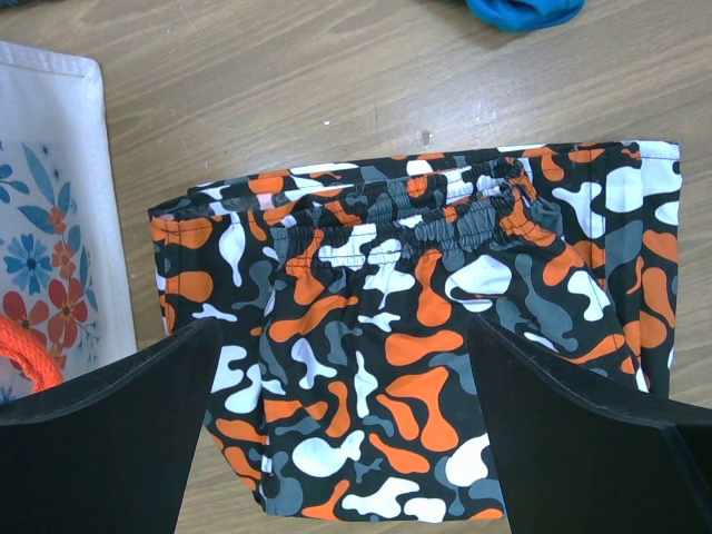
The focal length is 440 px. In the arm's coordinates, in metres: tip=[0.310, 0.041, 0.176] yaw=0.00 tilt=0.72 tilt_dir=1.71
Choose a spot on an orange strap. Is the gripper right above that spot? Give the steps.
Orange strap: pixel (20, 347)
Where the gripper would land: (374, 266)
Offset right in the image ~ -0.169 m
Offset up in the image ~ -0.028 m
Image right, in the arm's axes = (cos(yaw), sin(yaw)) = (cos(0.00), sin(0.00)) = (1.000, 0.000)
Image up, in the arm's axes = (-sin(yaw), cos(yaw)) = (0.000, 1.000)
Move = offset right * image right + offset up * image up = -0.169 * (1.000, 0.000) + (-0.028) * (0.000, 1.000) = (-0.169, -0.028) m
New position = tip + move = (0.310, 0.041) + (-0.169, -0.028) = (0.141, 0.013) m
Distance to move = sqrt((-0.169)**2 + (-0.028)**2) = 0.171 m
Lined up (within 0.02 m)? 0.171 >= 0.02, so no
